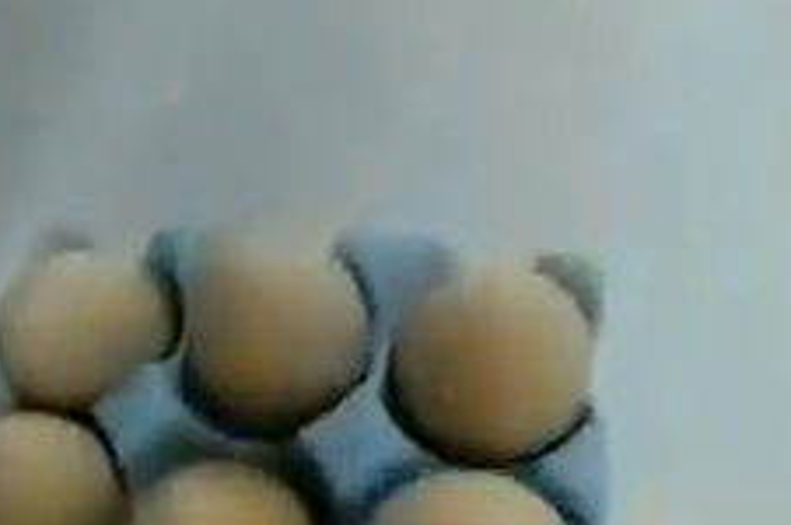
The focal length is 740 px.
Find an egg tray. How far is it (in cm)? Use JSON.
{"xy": [355, 456], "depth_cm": 13.4}
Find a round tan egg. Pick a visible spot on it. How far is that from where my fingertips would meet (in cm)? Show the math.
Where the fingertips would meet: at (528, 514), depth: about 12.8 cm
Round tan egg: at (495, 348), depth: about 13.5 cm
Forward = object depth - fingertip depth = 13.5 - 12.8 = 0.7 cm
Right of the fingertips: about -0.6 cm
Down from the fingertips: about -3.0 cm
Straight-line distance = sqrt(forward^2 + right^2 + down^2) = sqrt(0.7^2 + (-0.6)^2 + (-3.0)^2) = 3.1 cm
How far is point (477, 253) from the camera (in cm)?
19.6
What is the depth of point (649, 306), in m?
0.185
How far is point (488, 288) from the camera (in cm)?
14.5
